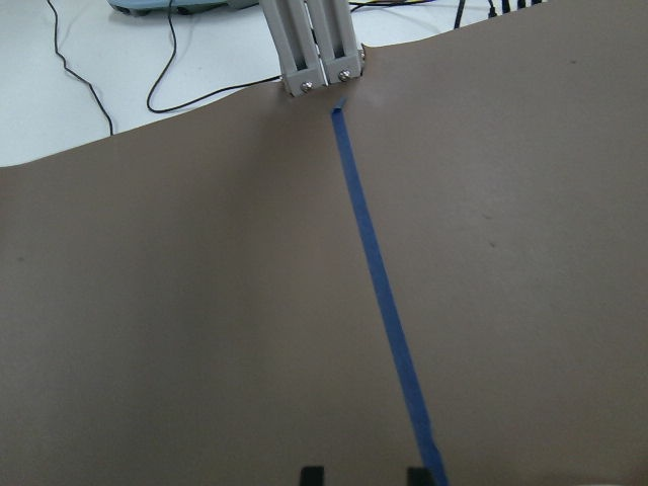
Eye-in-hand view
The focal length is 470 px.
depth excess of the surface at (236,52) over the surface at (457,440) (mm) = 400
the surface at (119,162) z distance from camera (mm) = 416
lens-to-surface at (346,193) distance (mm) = 342
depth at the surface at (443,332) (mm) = 274
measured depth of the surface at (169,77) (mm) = 649
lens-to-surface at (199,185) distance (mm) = 379
